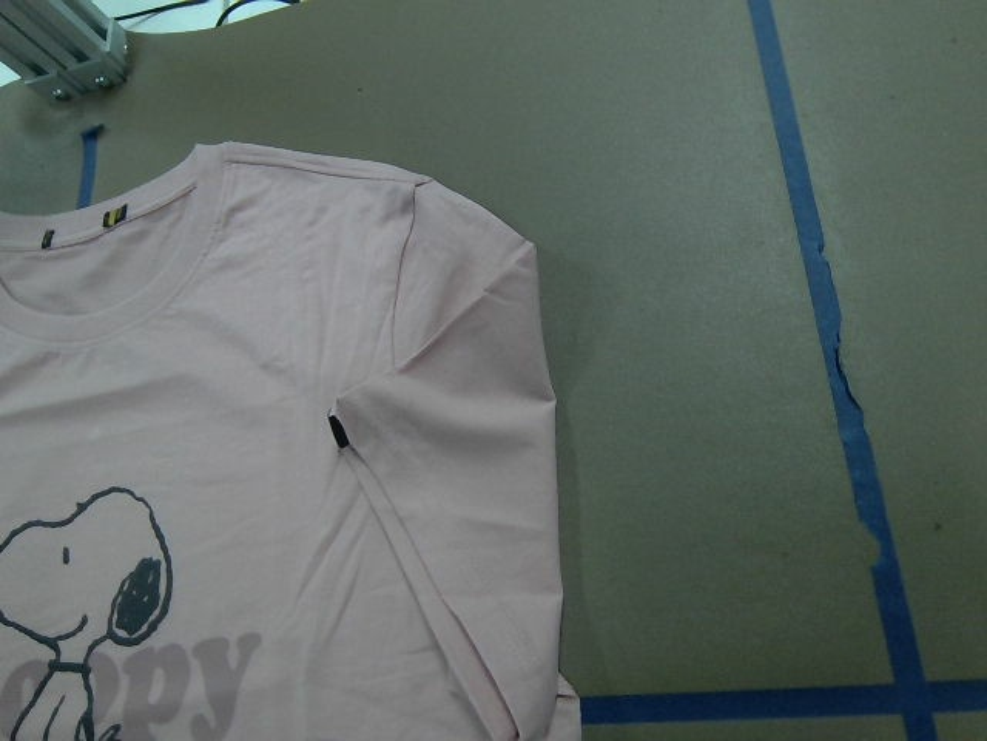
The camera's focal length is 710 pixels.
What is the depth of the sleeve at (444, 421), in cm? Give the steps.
True size: about 22.9 cm
Endpoints: (436, 185), (453, 670)
Size in pixels = sqrt((453 - 436)^2 + (670 - 185)^2) = 485 px
Distance from the camera = focal length * true size / size in pixels = 710 * 22.9 / 485 = 33.5 cm
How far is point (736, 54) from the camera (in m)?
0.346
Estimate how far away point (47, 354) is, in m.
0.408
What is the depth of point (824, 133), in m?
0.322
